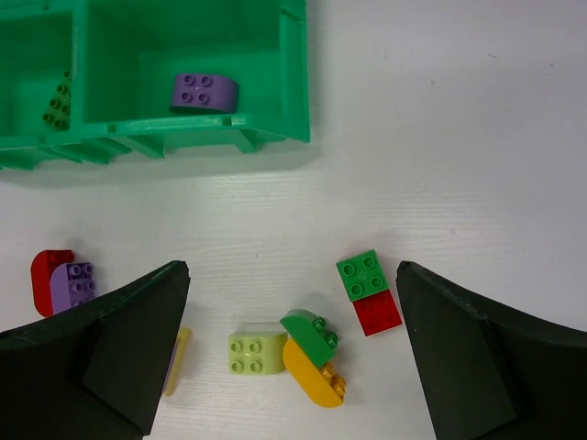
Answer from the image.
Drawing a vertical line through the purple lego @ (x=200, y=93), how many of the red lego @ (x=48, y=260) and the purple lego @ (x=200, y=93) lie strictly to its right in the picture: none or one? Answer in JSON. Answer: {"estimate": "none"}
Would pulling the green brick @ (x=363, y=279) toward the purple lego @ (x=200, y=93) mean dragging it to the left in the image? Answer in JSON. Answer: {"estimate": "yes"}
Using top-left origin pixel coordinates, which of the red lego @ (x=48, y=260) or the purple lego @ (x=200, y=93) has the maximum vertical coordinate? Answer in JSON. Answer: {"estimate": "the red lego"}
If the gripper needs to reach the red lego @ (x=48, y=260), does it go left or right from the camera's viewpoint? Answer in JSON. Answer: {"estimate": "left"}
